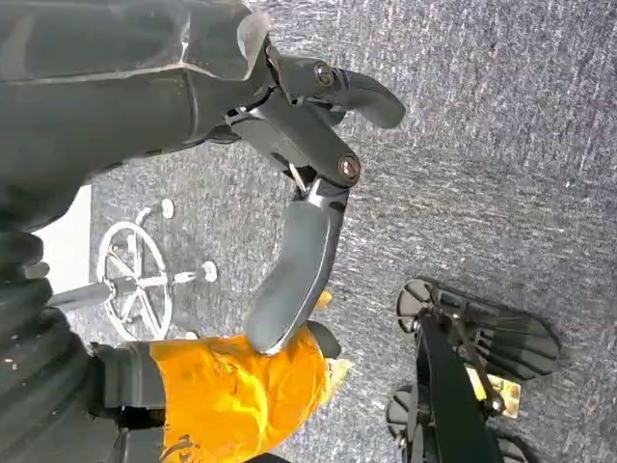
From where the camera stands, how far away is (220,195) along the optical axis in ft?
2.978

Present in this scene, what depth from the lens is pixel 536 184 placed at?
530 mm

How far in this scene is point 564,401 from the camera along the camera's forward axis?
53.7 cm

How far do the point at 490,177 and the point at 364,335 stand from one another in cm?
34.1

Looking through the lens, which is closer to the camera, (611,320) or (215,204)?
(611,320)

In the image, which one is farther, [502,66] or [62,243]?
[62,243]

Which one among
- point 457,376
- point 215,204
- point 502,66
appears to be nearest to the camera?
point 457,376

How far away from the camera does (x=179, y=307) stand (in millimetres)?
1028

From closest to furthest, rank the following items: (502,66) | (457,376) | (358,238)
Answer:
(457,376), (502,66), (358,238)

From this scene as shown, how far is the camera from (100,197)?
119.3cm

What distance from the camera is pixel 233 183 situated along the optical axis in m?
0.879

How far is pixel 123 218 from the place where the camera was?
1137 mm

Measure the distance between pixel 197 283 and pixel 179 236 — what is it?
11.9cm

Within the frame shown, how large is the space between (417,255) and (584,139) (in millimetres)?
277

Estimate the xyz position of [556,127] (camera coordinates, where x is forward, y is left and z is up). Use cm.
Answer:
(50.9, -32.0, 13.4)

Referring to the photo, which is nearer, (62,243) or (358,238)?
(358,238)

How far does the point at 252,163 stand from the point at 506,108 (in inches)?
19.03

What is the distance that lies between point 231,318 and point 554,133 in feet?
2.344

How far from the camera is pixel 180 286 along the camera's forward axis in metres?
1.017

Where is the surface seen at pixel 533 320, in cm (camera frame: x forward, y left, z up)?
(53.8, -30.6, -12.1)

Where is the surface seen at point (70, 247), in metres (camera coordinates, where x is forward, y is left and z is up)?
(1.241, 0.689, -0.047)

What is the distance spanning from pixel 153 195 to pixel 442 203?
0.729 meters

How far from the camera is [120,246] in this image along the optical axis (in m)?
1.110
